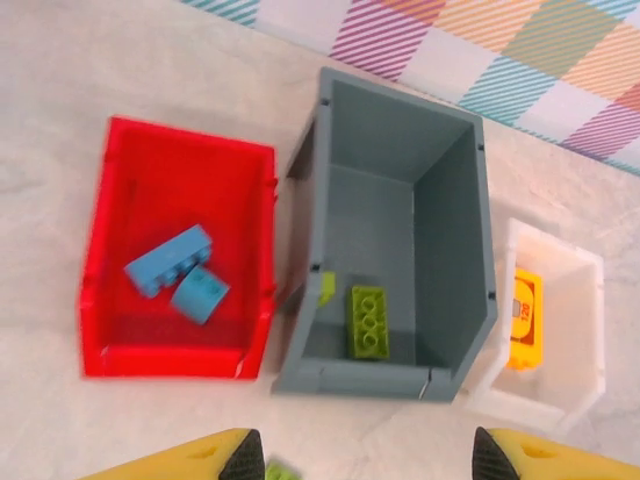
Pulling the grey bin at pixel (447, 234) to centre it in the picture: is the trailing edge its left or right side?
right
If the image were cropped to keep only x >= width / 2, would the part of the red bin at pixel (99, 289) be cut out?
yes
